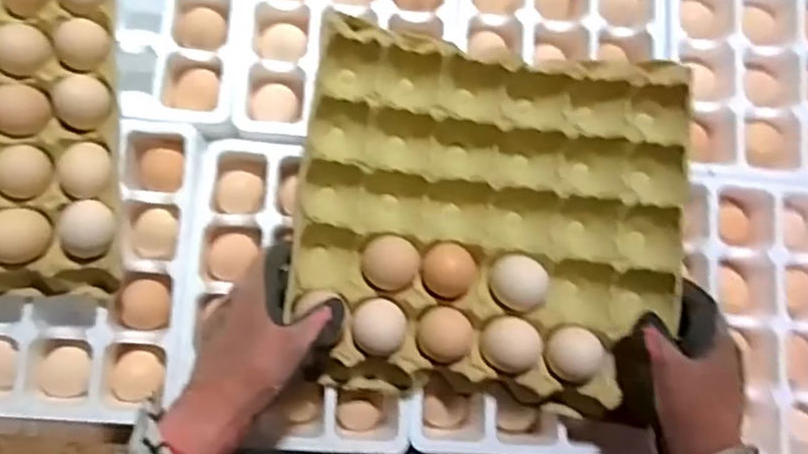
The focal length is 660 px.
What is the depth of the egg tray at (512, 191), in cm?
52.6
